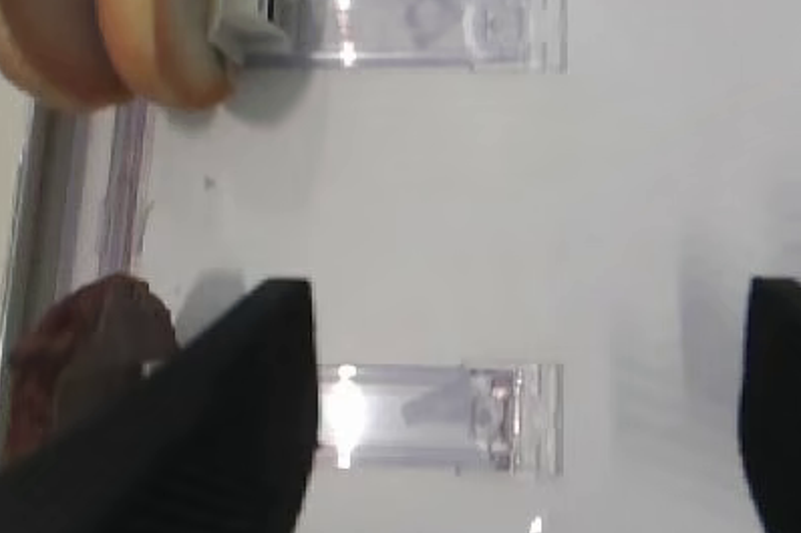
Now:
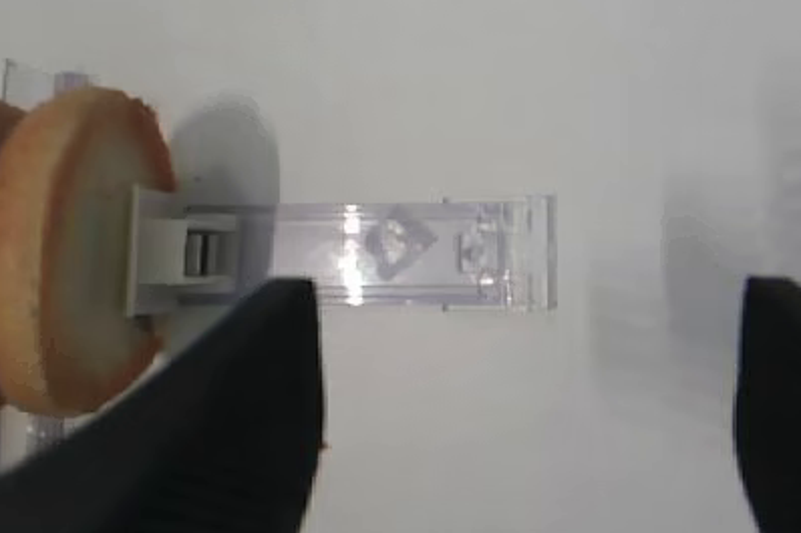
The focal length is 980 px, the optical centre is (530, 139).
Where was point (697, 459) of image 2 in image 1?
[686, 186]
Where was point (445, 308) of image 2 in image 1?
[472, 68]
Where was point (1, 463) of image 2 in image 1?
[84, 195]
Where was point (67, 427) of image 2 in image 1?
[144, 171]
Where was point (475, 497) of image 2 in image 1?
[497, 222]
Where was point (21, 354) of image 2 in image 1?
[136, 22]
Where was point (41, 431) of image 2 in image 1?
[121, 175]
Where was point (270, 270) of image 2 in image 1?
[322, 39]
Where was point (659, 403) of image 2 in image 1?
[654, 141]
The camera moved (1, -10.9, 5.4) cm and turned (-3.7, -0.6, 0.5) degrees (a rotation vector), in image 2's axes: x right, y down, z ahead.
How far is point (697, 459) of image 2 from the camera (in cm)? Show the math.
Match in image 1: (686, 186)
Lens distortion: small
Corrected for the turn = (686, 186) rotated by (3.7, 0.6, -0.5) degrees = (697, 121)
Shift in y = 121 − 459 = -338 px
Pixels from centre = 121 − 139 = -18 px
Depth = (focal length × move down − pixels from centre × move ahead) / shift = (980 × (-10.9) − (-18) × 5.4) / (-338) = (-10682 − (-97.2)) / (-338) = -10584.8 / (-338) = 31.3 cm
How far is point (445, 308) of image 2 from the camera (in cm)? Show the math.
Match in image 1: (472, 68)
Lens distortion: small
Corrected for the turn = (472, 68) rotated by (3.7, 0.6, -0.5) degrees = (481, 5)
Shift in y = 5 − 308 = -303 px
Pixels from centre = 5 − 139 = -134 px
Depth = (focal length × move down − pixels from centre × move ahead) / shift = (980 × (-10.9) − (-134) × 5.4) / (-303) = (-10682 − (-723.6)) / (-303) = -9958.4 / (-303) = 32.9 cm
